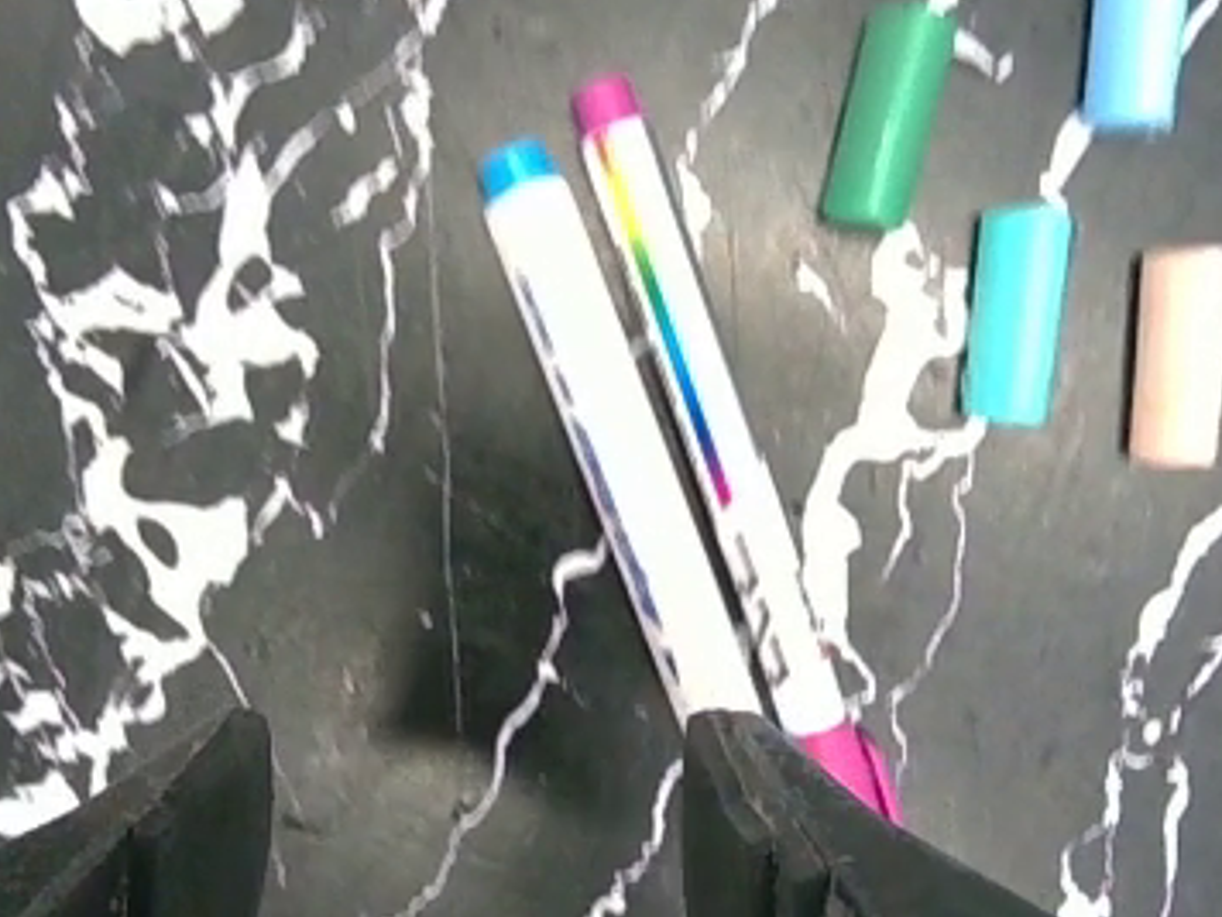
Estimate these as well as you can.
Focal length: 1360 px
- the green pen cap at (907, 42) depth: 186 millimeters
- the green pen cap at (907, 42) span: 31 millimeters
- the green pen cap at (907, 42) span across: 12 millimeters
